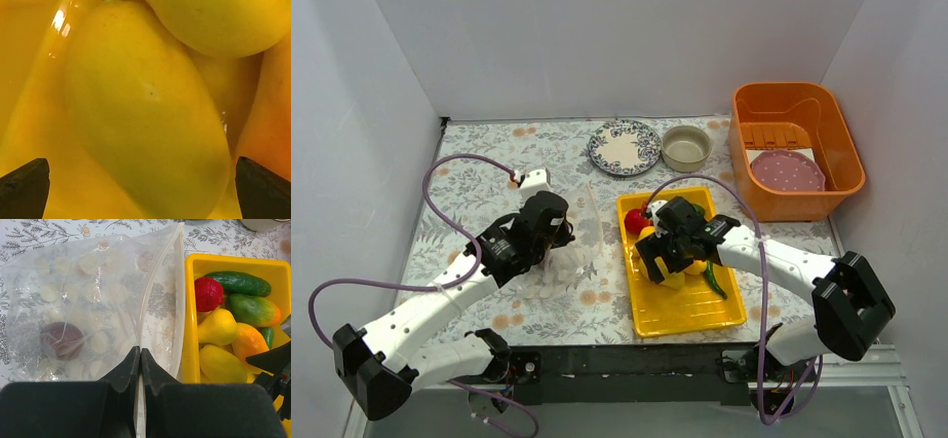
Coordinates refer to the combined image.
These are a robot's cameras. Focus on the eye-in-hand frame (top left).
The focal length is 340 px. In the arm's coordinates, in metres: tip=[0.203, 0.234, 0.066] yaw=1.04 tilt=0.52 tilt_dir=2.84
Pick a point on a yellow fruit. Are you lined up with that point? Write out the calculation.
Yellow fruit: pixel (144, 110)
Where the gripper would land: (141, 165)
Gap right in the image ≈ 0.002 m
Gap up in the image ≈ 0.028 m
Image right, in the arm's axes = (cos(yaw), sin(yaw)) = (cos(1.04), sin(1.04)) = (0.506, 0.862)
Image up, in the arm's axes = (-sin(yaw), cos(yaw)) = (-0.862, 0.506)
Move = gap right × image right + gap up × image up = 0.002 × (0.506, 0.862) + 0.028 × (-0.862, 0.506) = (-0.023, 0.016) m
Goal = tip + move = (0.203, 0.234) + (-0.023, 0.016) = (0.180, 0.250) m
Distance to move = √((-0.023)² + 0.016²) = 0.028 m
Lined up (within 0.02 m)? 0.028 ≥ 0.02, so no
